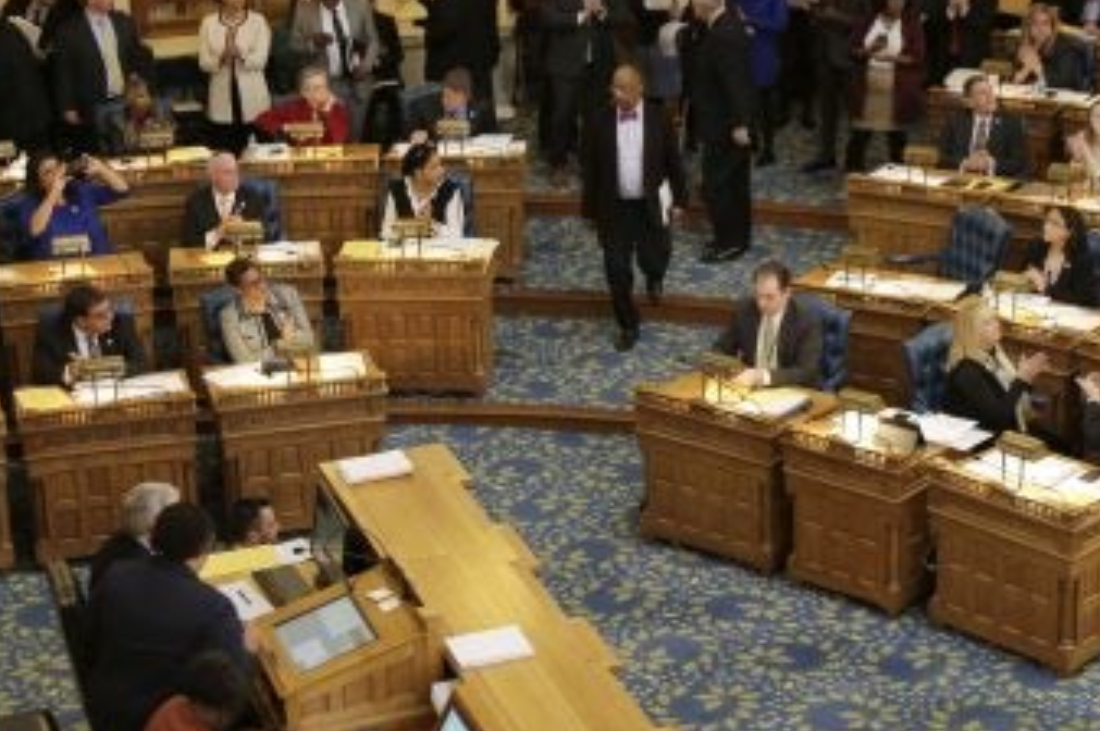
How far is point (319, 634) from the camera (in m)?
8.562
